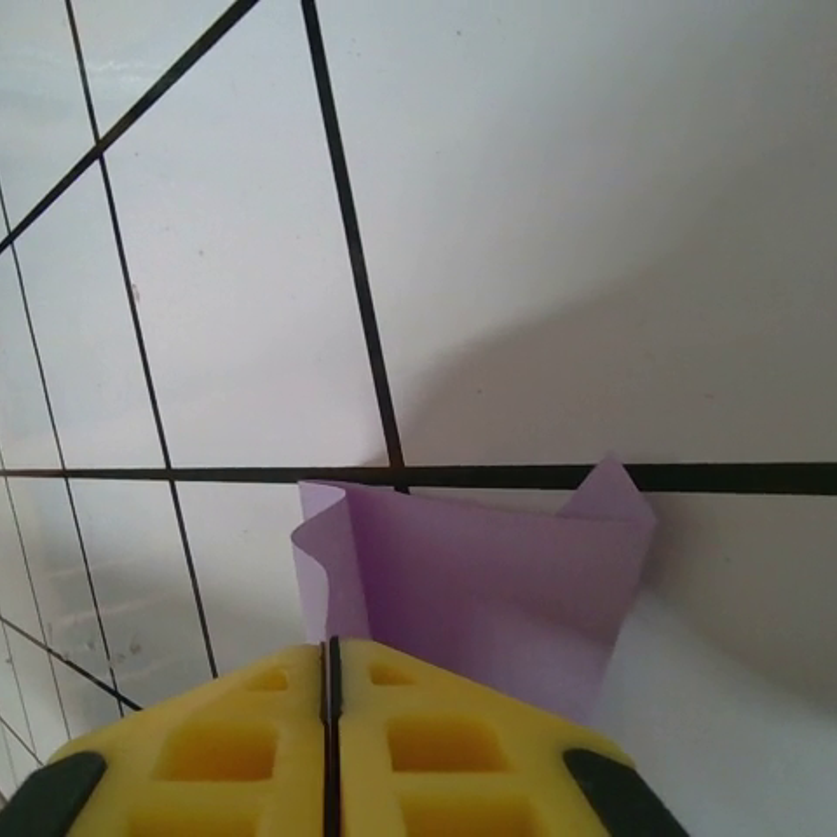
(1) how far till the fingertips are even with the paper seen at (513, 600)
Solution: Approx. 0.024 m
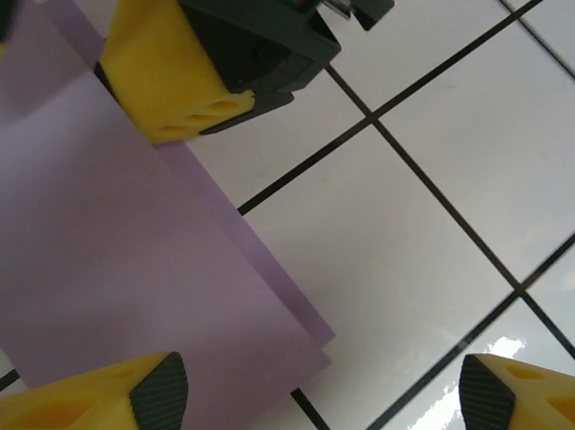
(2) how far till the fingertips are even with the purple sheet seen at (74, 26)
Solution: Approx. 0.129 m
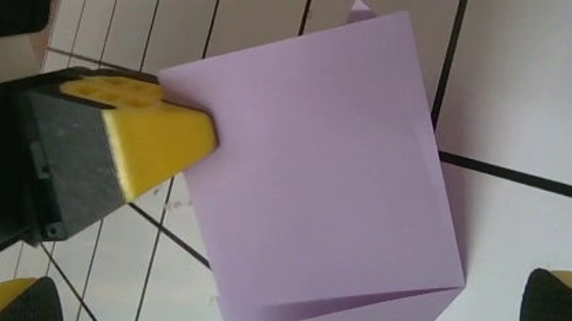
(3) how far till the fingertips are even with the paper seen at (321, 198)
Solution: Approx. 0.095 m
